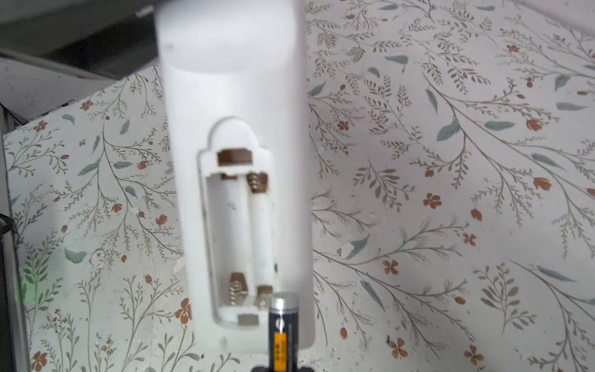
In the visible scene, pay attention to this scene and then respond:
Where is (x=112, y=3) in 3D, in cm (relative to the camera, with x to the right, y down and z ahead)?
(-5.2, -4.8, 8.9)

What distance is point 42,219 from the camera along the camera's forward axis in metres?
0.33

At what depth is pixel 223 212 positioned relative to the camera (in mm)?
108

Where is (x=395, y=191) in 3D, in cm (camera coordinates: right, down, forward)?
(9.7, 0.6, 31.8)

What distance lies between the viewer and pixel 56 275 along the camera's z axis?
29.0cm

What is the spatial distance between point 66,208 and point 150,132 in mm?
124

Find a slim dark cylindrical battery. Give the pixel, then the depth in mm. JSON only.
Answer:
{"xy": [282, 337], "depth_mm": 83}

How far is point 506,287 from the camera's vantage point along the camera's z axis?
10.20 inches

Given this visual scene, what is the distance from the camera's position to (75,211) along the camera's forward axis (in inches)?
13.04

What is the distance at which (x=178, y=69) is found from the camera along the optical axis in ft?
0.33

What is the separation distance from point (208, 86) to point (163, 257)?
23.9 cm

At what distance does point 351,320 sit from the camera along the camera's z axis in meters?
0.25

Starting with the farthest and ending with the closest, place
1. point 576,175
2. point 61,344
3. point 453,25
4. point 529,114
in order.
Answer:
point 453,25 > point 529,114 > point 576,175 > point 61,344

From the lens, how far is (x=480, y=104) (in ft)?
1.23

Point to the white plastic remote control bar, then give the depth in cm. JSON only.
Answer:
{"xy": [232, 81], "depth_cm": 9.8}

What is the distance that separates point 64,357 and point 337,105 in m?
0.37

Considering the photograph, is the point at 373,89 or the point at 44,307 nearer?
the point at 44,307

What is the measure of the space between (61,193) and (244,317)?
34.4 centimetres

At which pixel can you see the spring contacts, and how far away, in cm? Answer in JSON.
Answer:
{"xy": [257, 182], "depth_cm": 10.7}

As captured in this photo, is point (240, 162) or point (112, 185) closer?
point (240, 162)
